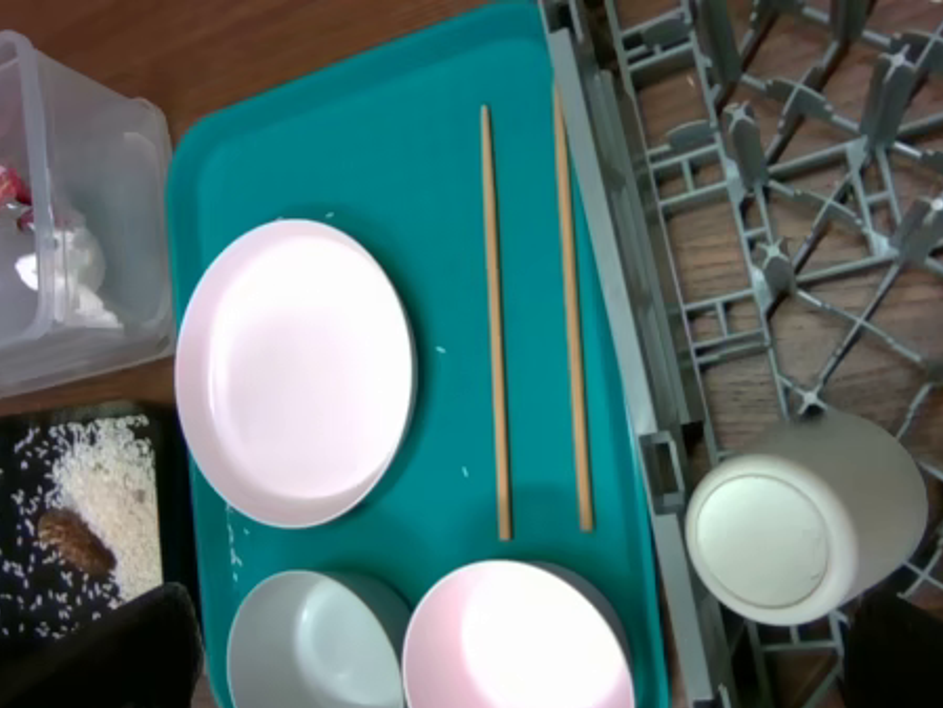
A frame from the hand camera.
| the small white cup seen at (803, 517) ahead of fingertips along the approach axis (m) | 0.102 |
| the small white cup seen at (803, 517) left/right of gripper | right |
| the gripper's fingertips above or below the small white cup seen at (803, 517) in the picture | below |
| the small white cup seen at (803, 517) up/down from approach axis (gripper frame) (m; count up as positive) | -0.057 |
